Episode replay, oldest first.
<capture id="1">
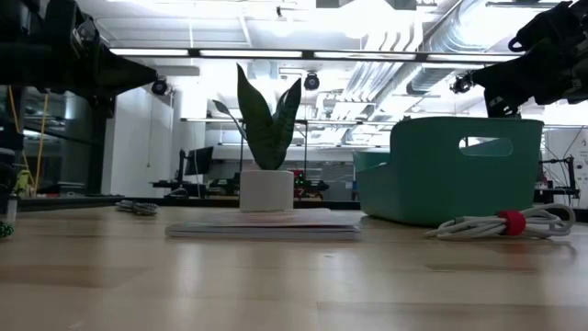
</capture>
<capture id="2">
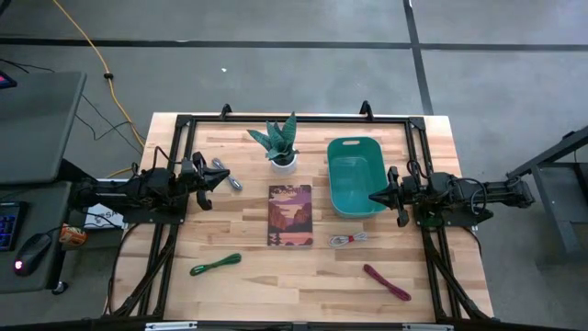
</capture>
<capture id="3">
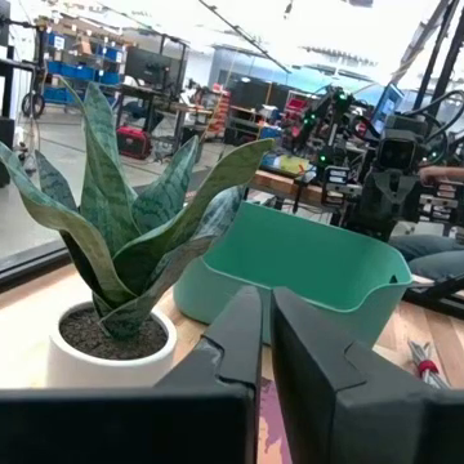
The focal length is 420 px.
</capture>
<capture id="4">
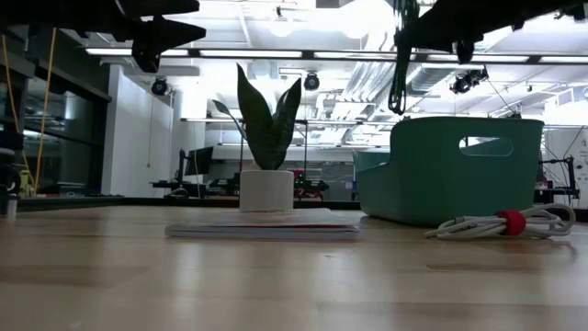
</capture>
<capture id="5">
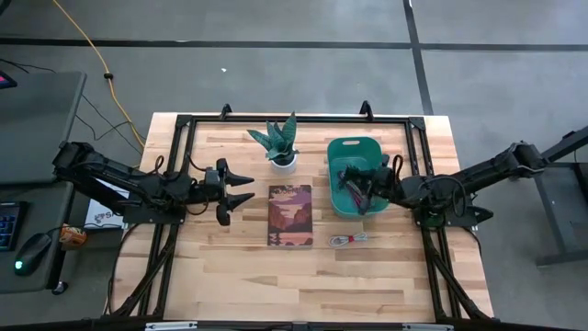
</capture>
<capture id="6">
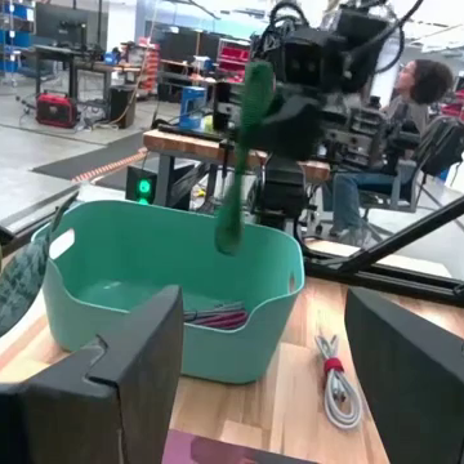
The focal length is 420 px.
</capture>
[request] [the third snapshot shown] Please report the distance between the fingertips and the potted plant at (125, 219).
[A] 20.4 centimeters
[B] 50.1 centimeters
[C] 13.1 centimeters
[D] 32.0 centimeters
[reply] A
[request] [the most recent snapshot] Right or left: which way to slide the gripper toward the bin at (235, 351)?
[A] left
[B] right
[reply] A
